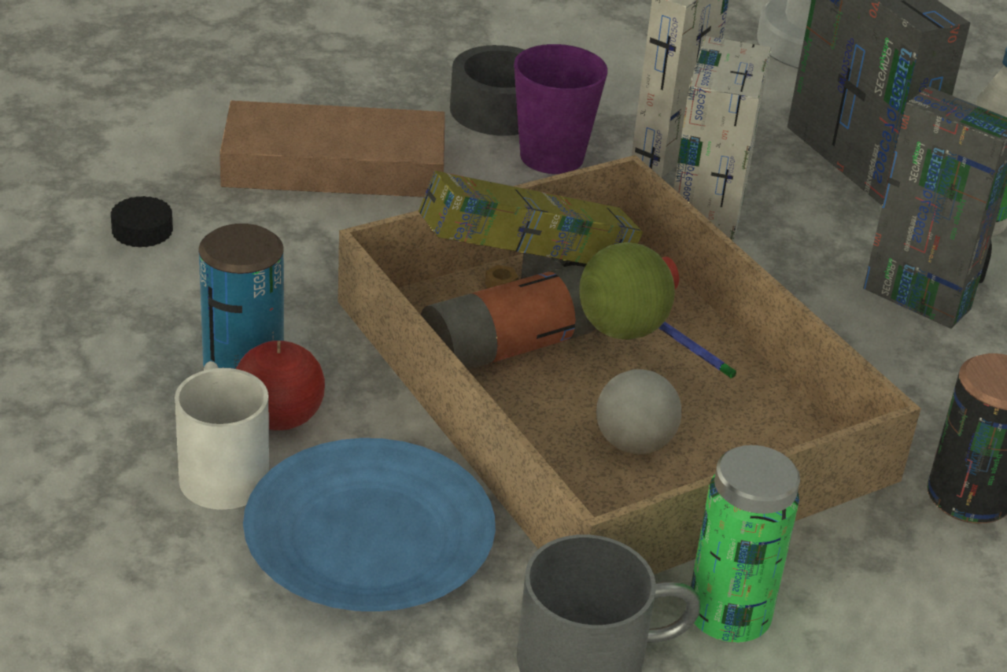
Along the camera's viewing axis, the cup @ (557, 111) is 1.71 metres out.
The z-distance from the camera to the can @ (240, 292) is 1.41 metres.
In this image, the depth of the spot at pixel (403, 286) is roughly 1.59 metres.
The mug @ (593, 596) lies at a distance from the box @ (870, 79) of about 0.68 metres.
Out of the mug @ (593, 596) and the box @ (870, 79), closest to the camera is the mug.
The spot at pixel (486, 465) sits 1.39 metres from the camera.
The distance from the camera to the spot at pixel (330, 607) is 1.28 metres.
